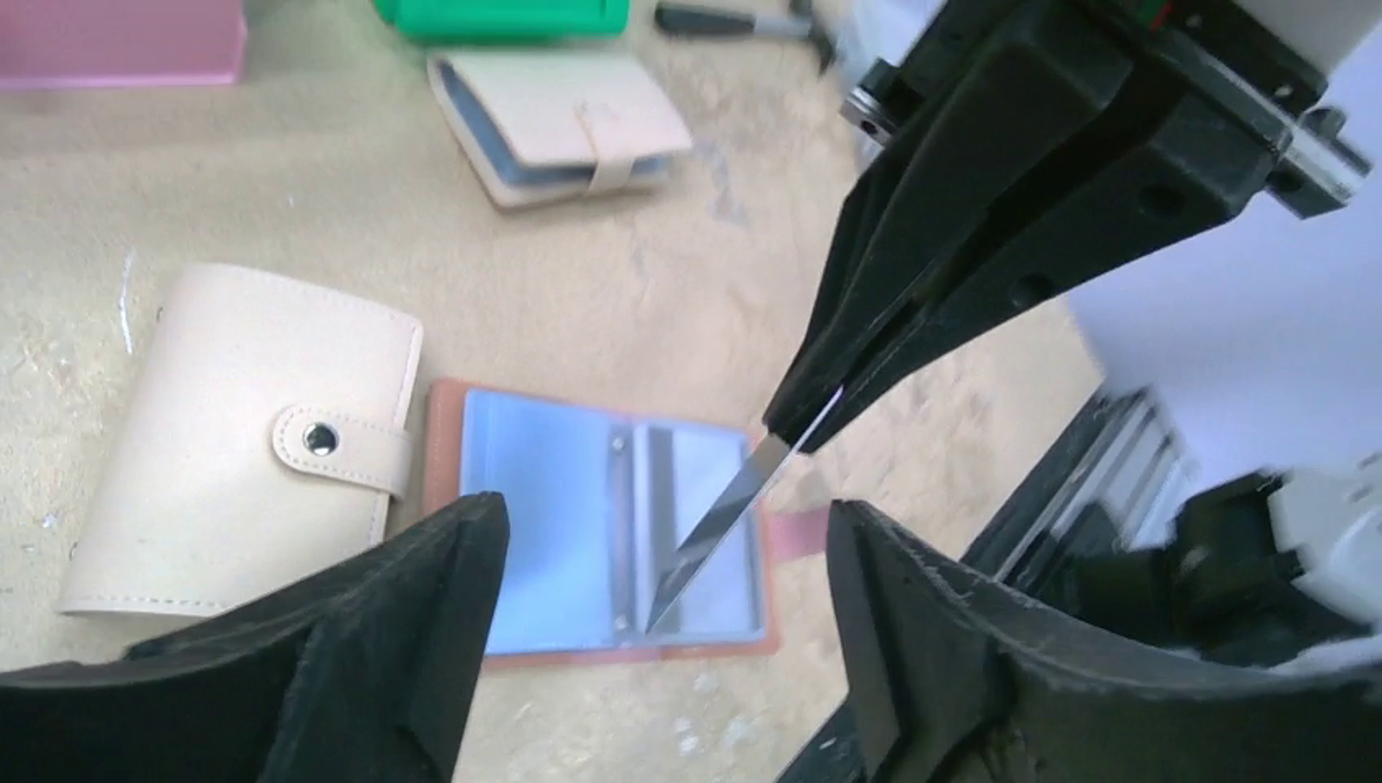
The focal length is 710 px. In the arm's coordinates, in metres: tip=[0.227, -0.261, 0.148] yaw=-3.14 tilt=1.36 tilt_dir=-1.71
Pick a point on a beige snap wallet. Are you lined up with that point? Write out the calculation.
Beige snap wallet: pixel (256, 472)
Going straight down, the gripper lands at: (465, 610)
Offset right in the picture ≈ -0.075 m
Offset up in the picture ≈ 0.025 m
Picture right, in the arm's axes = (cos(yaw), sin(yaw)) = (cos(-3.14), sin(-3.14)) = (-1.000, -0.002)
Picture up, in the arm's axes = (-sin(yaw), cos(yaw)) = (0.002, -1.000)
Move = offset right × picture right + offset up × picture up = -0.075 × (-1.000, -0.002) + 0.025 × (0.002, -1.000) = (0.075, -0.025) m
Goal = tip + move = (0.227, -0.261) + (0.075, -0.025) = (0.302, -0.286) m
Distance to move = √(0.075² + (-0.025)²) = 0.079 m
Lined up (within 0.02 m)? 0.079 ≥ 0.02, so no
